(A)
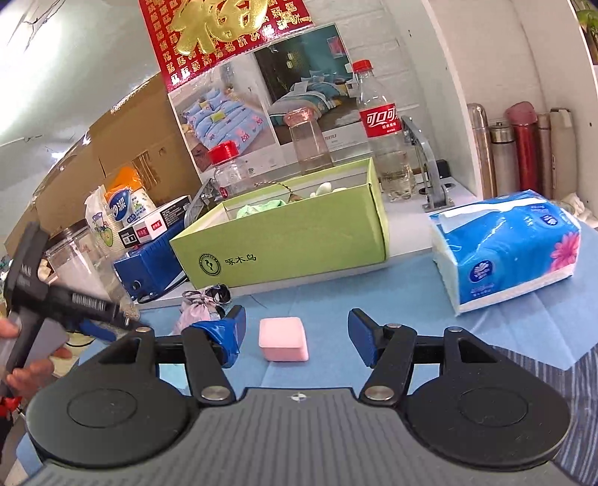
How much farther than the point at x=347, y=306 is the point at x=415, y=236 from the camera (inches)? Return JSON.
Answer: {"estimate_in": 2.0}
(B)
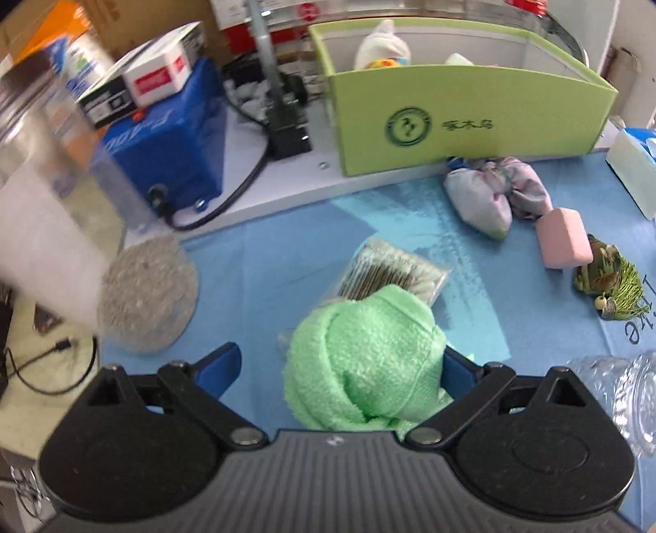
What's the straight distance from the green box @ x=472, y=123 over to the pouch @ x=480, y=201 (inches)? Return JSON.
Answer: {"estimate_in": 2.5}
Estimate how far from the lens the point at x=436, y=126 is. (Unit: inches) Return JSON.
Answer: {"estimate_in": 7.7}
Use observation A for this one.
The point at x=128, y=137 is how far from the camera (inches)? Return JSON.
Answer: {"estimate_in": 23.7}
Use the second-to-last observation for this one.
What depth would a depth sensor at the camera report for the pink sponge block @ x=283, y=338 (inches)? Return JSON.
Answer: {"estimate_in": 9.0}
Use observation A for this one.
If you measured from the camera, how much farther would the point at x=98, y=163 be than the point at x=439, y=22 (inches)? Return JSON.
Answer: {"estimate_in": 10.4}
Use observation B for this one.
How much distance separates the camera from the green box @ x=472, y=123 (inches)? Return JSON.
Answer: {"estimate_in": 7.7}
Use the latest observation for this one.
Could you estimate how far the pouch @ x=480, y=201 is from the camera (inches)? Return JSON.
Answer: {"estimate_in": 7.6}
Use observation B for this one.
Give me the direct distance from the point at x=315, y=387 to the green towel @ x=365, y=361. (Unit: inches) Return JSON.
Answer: {"estimate_in": 0.8}
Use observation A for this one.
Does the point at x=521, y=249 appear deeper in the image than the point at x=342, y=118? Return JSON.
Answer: {"estimate": false}
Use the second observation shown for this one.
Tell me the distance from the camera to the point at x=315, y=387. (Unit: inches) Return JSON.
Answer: {"estimate_in": 4.1}
